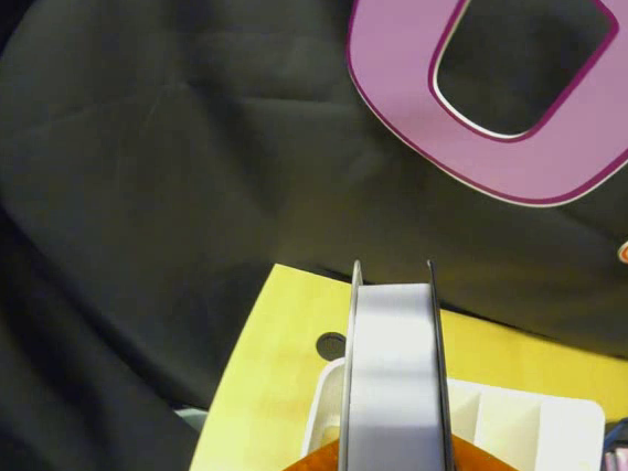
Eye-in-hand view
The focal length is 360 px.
Input: Find the real distance, not the image one, between the white plastic bookshelf at x=534, y=428 and the spot at pixel x=559, y=99. Give it in centimetres. Return JSON.
Output: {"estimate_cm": 39.2}
Input: Find the real distance, not the image one, between the yellow wooden tabletop at x=269, y=410 and the spot at pixel x=150, y=249. Give it in centimetres. Return JSON.
Output: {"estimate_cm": 29.4}
Input: Find the real distance, not the image one, between the spot at pixel x=314, y=51 and the spot at pixel x=600, y=120. Give it in centimetres. Return JSON.
Output: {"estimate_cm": 26.9}
Input: Find the real distance, not the image one, between the spot at pixel x=436, y=346 and the spot at pixel x=322, y=245. Give it in centimetres. Return JSON.
Output: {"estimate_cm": 39.7}
Input: Of the white plastic bookshelf at x=534, y=428 and the spot at pixel x=436, y=346, which lies nearer to the camera? Return JSON.
Output: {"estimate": "spot at pixel x=436, y=346"}
Input: How far does the camera sit from the yellow wooden tabletop at x=269, y=410, in centimetres? Return JSON.
Output: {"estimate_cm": 42.3}
Input: I want the one farther from the camera, the spot at pixel x=314, y=51 or the spot at pixel x=471, y=295. Return JSON.
Output: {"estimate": "spot at pixel x=471, y=295"}
